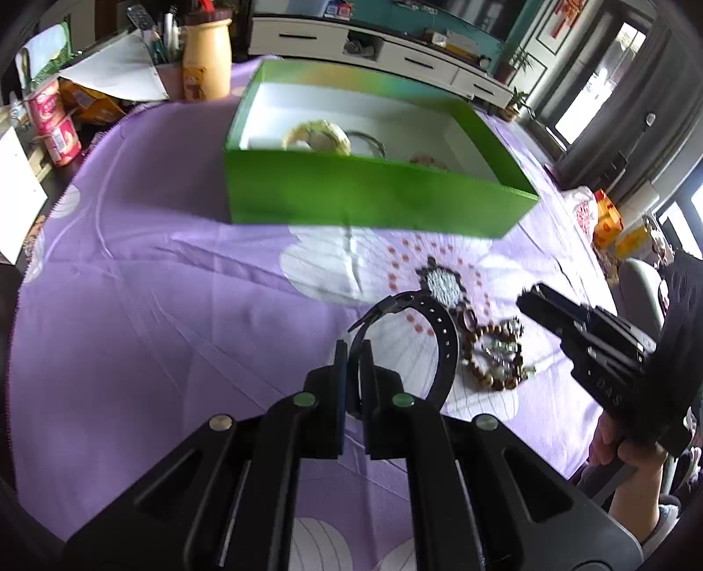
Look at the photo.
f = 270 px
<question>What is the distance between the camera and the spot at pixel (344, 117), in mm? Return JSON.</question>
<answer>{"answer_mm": 311}</answer>
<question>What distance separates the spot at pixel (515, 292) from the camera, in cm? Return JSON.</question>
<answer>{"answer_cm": 24.2}</answer>
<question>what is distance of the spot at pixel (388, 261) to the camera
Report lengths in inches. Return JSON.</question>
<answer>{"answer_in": 8.5}</answer>
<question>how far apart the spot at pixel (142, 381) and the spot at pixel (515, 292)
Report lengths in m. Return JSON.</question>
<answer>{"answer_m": 0.329}</answer>
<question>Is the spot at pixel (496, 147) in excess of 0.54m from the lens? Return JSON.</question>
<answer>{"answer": false}</answer>
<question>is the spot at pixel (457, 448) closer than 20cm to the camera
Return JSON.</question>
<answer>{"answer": true}</answer>
